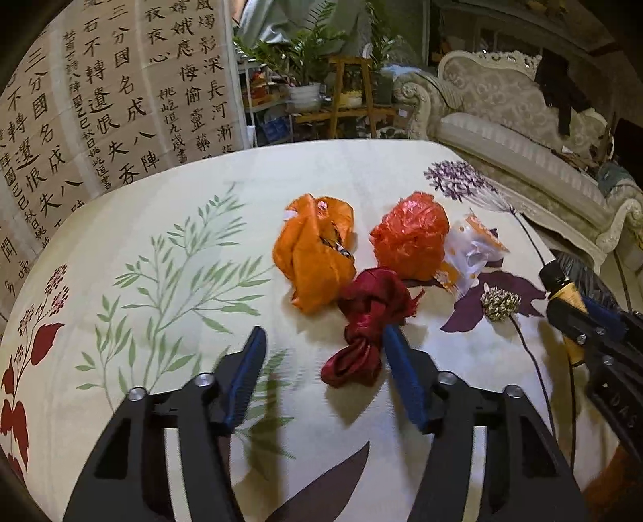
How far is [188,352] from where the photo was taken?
0.433ft

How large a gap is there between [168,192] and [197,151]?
25.99 inches

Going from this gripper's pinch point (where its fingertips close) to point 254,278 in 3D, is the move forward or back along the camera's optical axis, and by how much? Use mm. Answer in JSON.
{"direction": "forward", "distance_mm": 41}

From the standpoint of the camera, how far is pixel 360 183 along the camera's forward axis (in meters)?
0.25

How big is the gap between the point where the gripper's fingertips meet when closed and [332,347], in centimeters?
1.1

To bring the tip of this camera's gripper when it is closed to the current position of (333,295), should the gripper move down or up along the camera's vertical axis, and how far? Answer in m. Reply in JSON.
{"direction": "up", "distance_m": 0.021}

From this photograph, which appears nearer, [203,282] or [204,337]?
[204,337]

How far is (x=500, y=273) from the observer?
0.537ft

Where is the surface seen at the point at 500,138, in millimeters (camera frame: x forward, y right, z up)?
(991, 1005, 750)

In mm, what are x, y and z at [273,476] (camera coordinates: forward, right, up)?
(87, -25, -101)

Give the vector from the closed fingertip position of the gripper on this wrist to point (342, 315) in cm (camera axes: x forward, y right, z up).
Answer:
(1.8, 1.1, 0.7)

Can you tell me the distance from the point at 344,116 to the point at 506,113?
136.4 cm

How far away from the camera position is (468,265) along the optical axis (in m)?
0.16

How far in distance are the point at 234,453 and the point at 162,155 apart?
0.91m

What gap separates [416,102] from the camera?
1.19m

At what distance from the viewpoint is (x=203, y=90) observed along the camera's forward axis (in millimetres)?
634

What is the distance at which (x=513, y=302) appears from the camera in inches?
4.92

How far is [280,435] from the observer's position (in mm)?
102

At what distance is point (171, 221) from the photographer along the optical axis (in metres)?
0.23

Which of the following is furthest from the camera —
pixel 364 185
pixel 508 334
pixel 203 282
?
pixel 364 185

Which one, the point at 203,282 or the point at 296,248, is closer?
the point at 296,248

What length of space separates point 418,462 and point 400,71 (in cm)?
276.1

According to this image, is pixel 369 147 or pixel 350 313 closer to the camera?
pixel 350 313

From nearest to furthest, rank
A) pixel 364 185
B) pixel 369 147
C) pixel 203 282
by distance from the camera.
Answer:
pixel 203 282, pixel 364 185, pixel 369 147

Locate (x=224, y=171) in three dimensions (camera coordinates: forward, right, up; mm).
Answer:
(295, -135, 132)

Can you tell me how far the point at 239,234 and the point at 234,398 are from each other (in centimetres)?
15.9

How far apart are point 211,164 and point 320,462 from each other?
37.4cm
